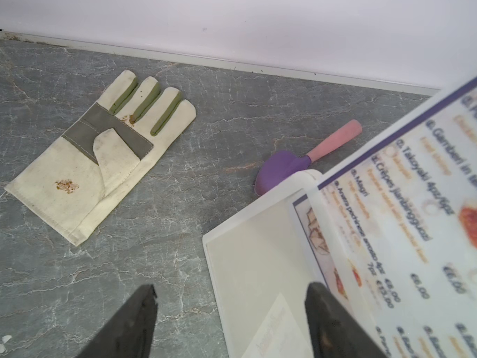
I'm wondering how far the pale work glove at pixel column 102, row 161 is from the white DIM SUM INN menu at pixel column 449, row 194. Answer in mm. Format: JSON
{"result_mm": 366}
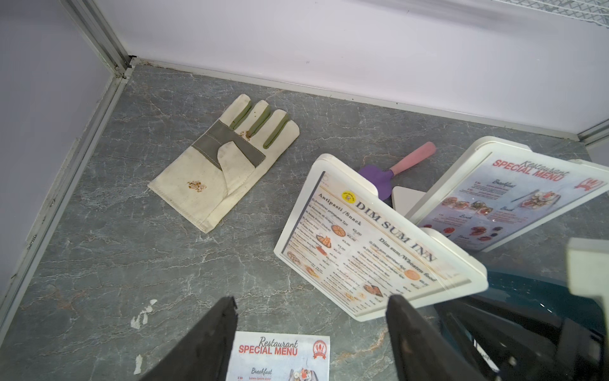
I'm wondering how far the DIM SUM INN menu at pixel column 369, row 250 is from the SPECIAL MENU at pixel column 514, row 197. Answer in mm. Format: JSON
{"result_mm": 213}
